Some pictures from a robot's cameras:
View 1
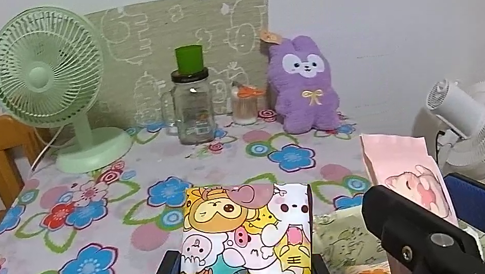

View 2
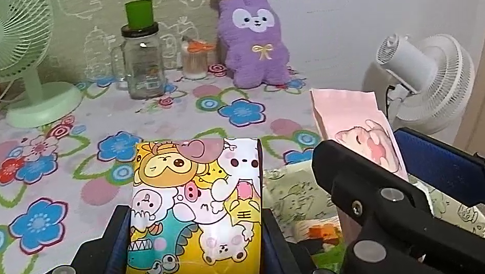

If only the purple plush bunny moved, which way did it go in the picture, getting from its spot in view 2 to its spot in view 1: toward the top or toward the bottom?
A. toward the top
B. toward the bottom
B. toward the bottom
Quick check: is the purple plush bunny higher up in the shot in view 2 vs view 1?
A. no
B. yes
B. yes
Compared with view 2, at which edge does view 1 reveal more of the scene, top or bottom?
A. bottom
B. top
B. top
